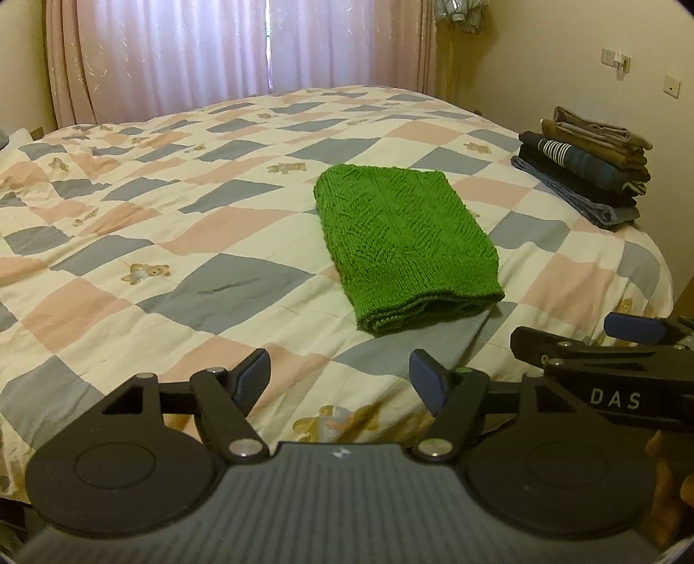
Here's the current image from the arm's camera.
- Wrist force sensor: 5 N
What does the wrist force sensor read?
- The wrist force sensor reads 5 N.
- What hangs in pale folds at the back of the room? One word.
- Curtains
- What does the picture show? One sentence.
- A black robot gripper is in front of a bed with a folded green knit garment and a stack of folded clothes on it.
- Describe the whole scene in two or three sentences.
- A bed with a cream, pink and grey diamond-patterned sheet fills most of the view, with a folded green knit garment on it and a pile of folded clothes at the right edge. Light curtains hang behind the bed, and the wall on the right has outlets. Black gripper parts take up the bottom of the picture.
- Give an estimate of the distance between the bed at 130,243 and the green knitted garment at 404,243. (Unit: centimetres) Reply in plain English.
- ~42.6 cm
